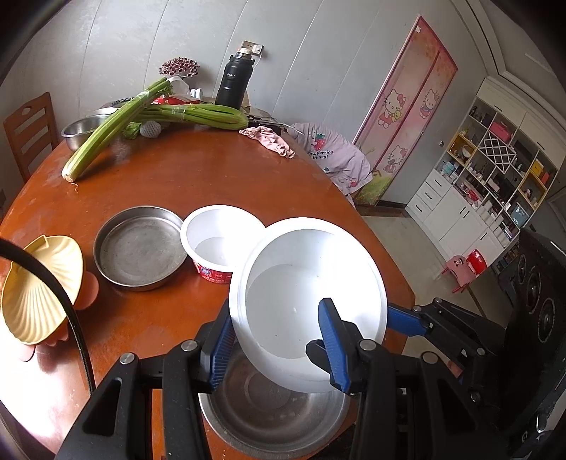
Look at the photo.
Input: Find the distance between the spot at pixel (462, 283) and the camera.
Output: The depth is 177.6cm.
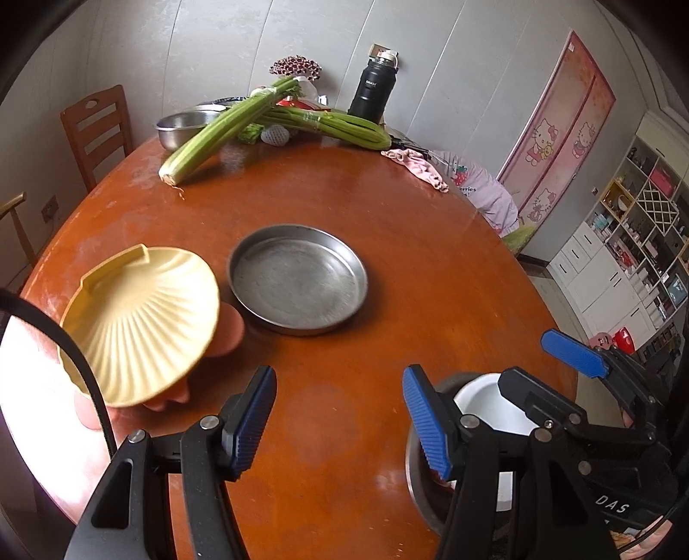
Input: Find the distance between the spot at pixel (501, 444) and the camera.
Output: The depth is 6.6cm.
